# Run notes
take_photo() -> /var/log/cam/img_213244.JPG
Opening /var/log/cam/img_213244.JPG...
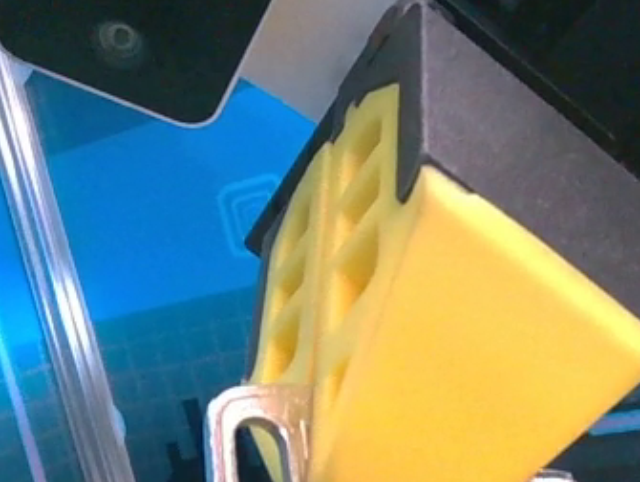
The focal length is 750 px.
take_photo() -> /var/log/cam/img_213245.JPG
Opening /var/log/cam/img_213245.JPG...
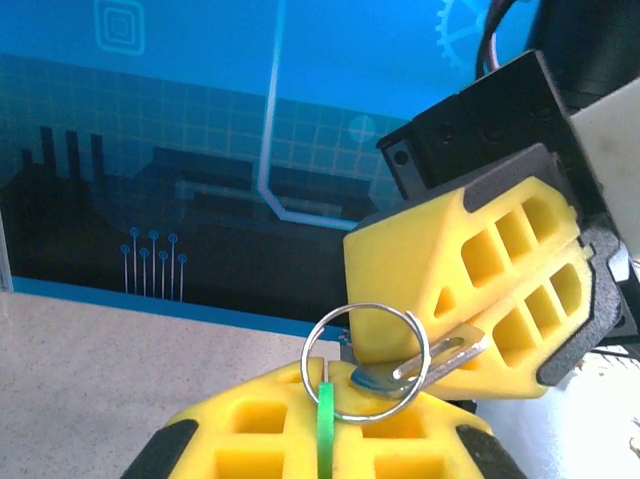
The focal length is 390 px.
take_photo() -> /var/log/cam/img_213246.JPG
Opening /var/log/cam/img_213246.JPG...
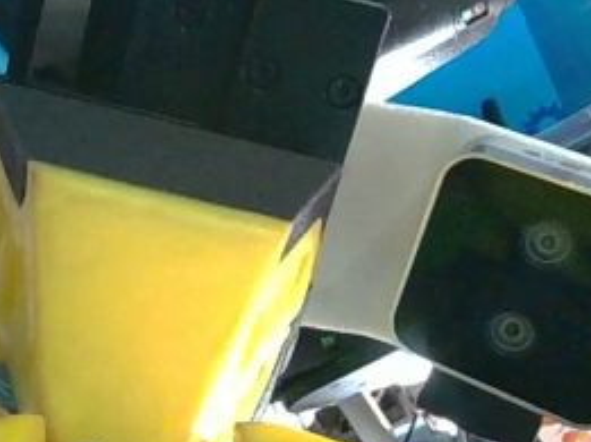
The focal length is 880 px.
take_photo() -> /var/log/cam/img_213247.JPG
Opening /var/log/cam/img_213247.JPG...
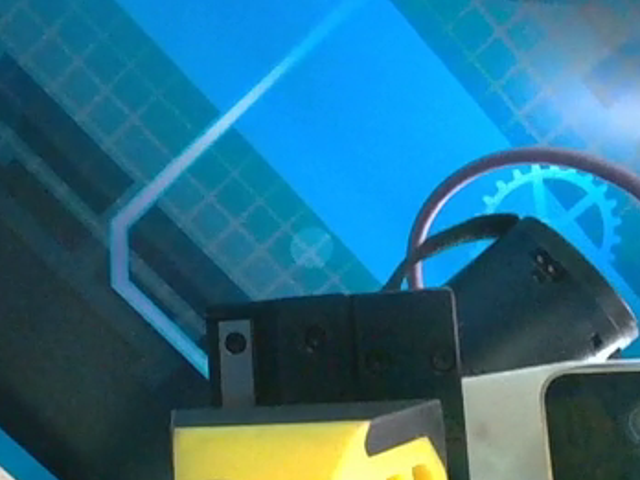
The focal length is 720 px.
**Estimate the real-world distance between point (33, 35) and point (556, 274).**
0.593 meters

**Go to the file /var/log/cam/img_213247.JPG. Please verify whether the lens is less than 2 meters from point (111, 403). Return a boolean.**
true

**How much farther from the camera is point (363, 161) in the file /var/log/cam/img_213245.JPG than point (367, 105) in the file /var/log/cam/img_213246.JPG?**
0.481 meters

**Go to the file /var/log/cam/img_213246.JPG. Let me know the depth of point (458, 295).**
0.173 meters

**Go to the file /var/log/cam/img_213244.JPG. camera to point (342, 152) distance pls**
0.112 meters

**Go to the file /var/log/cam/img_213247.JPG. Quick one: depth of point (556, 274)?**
0.234 meters

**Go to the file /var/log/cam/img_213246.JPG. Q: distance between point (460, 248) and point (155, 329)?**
0.082 meters

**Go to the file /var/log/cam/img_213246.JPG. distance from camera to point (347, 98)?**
0.160 meters

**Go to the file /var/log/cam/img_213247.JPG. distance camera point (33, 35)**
0.668 meters

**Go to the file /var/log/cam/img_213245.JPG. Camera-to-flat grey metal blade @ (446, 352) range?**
0.074 meters

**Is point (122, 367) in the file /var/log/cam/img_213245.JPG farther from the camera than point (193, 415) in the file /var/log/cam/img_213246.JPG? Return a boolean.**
true

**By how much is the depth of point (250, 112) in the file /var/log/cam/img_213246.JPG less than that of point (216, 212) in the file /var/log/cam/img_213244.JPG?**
0.625 meters

